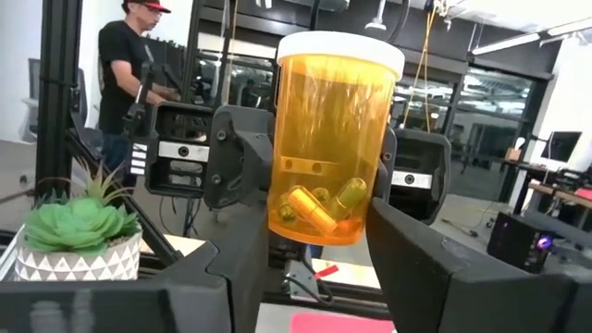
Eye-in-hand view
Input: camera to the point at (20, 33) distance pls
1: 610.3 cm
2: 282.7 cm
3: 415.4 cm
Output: 2
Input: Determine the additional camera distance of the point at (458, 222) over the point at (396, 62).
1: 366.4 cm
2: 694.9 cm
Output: 1
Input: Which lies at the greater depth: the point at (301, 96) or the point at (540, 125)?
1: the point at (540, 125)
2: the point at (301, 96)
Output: 1
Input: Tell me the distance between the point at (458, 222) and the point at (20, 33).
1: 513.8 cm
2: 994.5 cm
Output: 1
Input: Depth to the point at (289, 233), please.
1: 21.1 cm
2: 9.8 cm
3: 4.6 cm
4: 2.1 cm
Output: 2
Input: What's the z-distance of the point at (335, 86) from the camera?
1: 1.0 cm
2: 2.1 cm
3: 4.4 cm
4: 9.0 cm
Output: 4
